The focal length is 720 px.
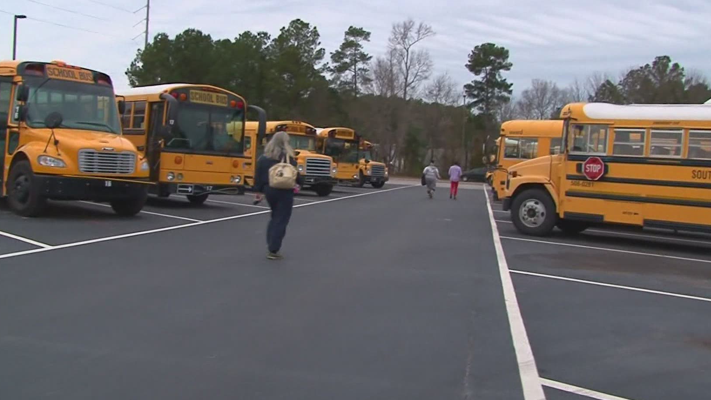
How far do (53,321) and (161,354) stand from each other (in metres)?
1.49

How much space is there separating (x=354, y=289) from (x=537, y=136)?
15.9 m

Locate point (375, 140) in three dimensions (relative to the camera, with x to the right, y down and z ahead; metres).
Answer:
(1.86, -5.52, 66.17)

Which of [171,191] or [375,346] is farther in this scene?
[171,191]

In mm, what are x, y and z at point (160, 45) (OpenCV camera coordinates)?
(-13810, -10950, 51170)

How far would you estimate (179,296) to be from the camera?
7681 millimetres

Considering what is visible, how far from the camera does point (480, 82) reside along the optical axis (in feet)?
241

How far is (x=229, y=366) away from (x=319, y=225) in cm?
1041

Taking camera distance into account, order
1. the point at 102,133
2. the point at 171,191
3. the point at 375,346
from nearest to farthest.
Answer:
the point at 375,346 → the point at 102,133 → the point at 171,191

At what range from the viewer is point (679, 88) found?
39899mm

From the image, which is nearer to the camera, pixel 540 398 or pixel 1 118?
pixel 540 398

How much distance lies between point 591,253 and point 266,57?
50.8 metres

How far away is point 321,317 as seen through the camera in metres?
6.97

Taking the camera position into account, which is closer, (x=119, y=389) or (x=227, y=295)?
(x=119, y=389)

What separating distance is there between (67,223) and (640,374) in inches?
432

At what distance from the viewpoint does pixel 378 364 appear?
553cm

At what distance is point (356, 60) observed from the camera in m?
71.6

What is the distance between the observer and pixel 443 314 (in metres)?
7.34

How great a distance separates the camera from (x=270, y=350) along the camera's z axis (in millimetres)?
5834

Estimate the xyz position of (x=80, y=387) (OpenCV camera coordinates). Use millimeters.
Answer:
(-1828, 1247, 4833)

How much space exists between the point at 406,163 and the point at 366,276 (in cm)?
6309

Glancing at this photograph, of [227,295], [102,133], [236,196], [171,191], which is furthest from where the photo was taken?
[236,196]

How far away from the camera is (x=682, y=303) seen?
854cm
